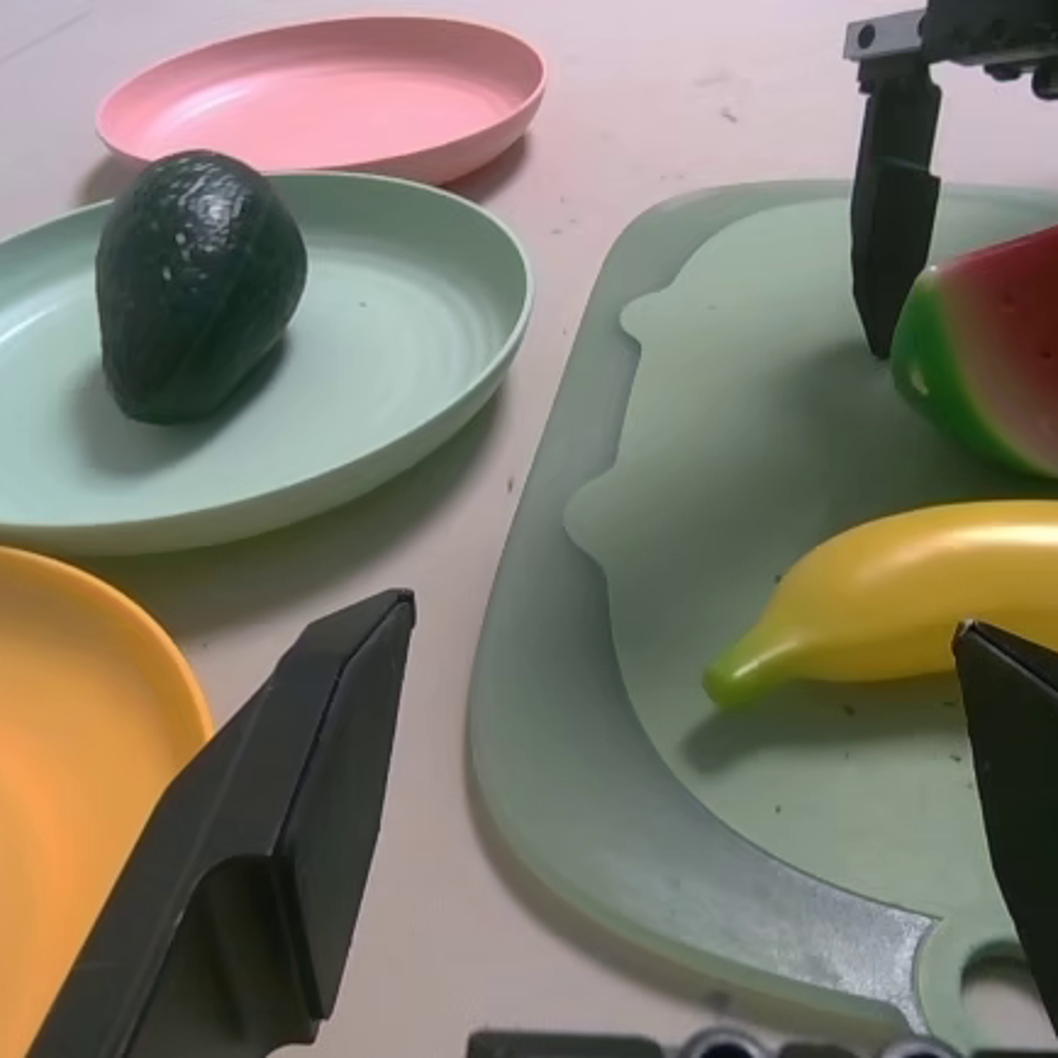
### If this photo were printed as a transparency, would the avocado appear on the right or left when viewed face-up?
left

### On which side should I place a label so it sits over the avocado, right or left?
left

